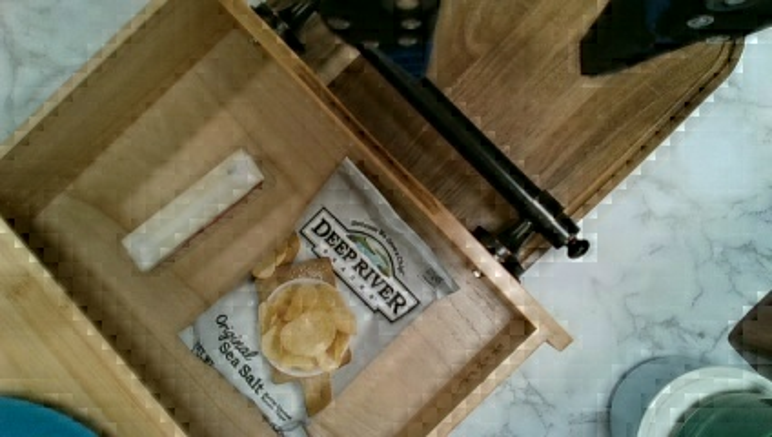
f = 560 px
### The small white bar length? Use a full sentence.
The physical length of the small white bar comes to roughly 121mm.

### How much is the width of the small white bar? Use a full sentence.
The small white bar has a width of 29mm.

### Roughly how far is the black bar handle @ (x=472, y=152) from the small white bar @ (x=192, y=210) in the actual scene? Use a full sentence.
The actual distance between the black bar handle and the small white bar is close to 217mm.

